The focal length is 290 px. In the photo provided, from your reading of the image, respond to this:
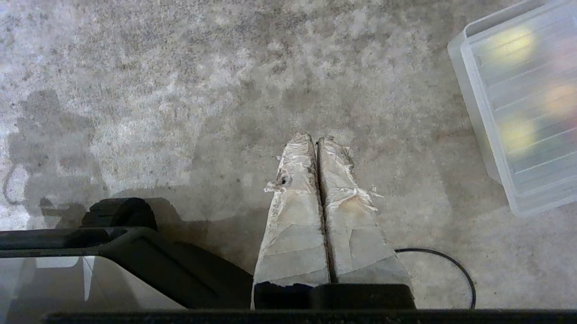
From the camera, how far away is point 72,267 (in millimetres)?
297

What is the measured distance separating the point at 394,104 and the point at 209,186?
359 millimetres

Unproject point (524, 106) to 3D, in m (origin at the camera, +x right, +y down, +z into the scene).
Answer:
(0.347, -0.085, 0.420)

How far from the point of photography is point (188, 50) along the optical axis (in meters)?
0.502

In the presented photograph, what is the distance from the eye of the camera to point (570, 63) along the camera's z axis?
40.7 centimetres

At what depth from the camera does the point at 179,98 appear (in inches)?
20.35

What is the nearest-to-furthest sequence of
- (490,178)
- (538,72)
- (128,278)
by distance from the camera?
(128,278) → (538,72) → (490,178)

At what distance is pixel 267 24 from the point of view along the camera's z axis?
0.483 meters

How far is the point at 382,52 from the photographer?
1.560 ft

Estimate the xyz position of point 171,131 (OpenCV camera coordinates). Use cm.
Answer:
(-21.3, -6.0, 52.8)

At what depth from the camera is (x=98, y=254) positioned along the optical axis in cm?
29.6

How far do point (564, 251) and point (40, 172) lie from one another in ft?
3.226

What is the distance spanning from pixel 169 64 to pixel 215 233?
1.053 ft

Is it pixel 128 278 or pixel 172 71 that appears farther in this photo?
pixel 172 71

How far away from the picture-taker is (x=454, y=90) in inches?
18.75

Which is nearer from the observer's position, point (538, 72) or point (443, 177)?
point (538, 72)

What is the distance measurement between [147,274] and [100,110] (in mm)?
367
